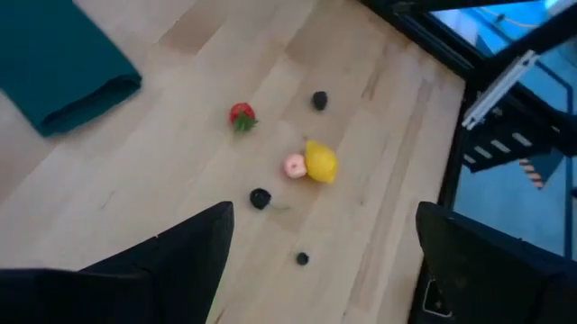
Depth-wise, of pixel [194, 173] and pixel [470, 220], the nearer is pixel [470, 220].
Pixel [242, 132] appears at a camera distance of 38 centimeters.
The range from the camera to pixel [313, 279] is 37 centimeters.
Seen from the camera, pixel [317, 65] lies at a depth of 46 centimeters.
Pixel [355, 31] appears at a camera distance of 51 centimeters.
